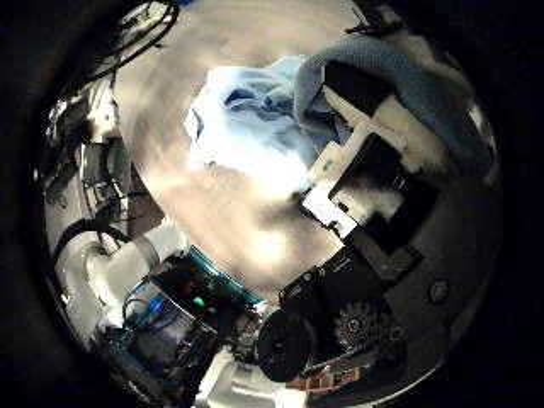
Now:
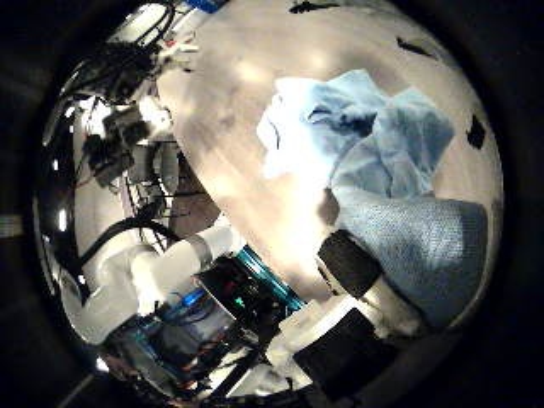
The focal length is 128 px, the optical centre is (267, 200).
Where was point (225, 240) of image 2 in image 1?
[171, 240]
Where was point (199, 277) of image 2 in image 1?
[155, 279]
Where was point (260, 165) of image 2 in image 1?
[188, 158]
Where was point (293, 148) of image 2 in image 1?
[210, 140]
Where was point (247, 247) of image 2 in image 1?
[193, 246]
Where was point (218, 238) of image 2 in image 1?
[164, 238]
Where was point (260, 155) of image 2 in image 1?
[189, 147]
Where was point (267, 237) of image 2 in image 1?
[206, 232]
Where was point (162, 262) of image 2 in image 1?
[113, 263]
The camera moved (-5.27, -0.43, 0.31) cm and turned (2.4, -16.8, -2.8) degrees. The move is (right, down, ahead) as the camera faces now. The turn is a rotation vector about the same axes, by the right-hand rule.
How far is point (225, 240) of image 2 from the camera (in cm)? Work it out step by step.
In image 1: (171, 240)
Lens distortion: too large to triangulate
Depth ≈ 36.5 cm
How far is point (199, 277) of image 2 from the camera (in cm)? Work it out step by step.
In image 1: (155, 279)
Lens distortion: too large to triangulate
Depth ≈ 35.3 cm
